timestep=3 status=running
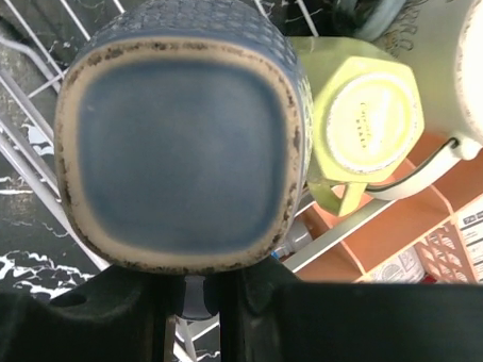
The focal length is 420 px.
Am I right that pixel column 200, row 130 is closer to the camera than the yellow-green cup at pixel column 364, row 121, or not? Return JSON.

{"estimate": true}

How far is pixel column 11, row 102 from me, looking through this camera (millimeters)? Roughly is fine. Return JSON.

{"estimate_mm": 288}

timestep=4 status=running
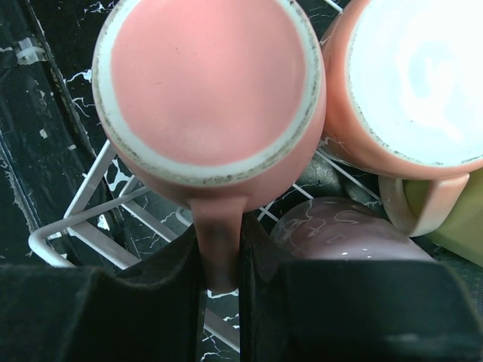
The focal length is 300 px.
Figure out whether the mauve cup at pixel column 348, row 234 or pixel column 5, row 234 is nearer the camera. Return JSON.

{"estimate": "mauve cup at pixel column 348, row 234"}

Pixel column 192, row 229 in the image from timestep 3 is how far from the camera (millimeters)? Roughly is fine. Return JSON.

{"estimate_mm": 73}

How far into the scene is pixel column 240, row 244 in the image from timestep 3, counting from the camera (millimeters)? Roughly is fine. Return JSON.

{"estimate_mm": 75}

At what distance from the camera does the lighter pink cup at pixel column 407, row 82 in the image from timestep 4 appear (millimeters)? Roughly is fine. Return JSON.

{"estimate_mm": 104}

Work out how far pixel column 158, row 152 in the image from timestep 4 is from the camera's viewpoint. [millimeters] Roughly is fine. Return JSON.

{"estimate_mm": 73}

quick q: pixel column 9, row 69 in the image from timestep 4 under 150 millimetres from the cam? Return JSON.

{"estimate": false}

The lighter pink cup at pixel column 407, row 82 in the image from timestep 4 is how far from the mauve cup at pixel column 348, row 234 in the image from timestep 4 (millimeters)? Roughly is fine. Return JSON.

{"estimate_mm": 66}

